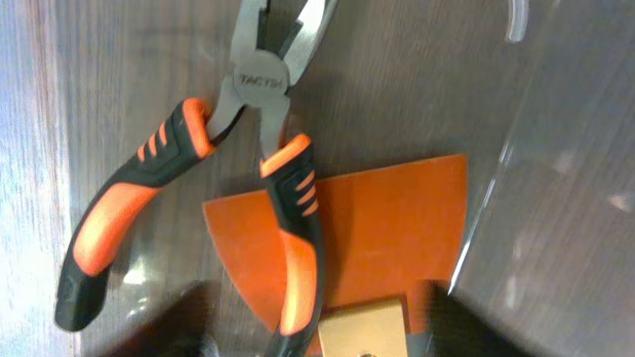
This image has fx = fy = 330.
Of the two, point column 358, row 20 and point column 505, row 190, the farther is point column 505, row 190.
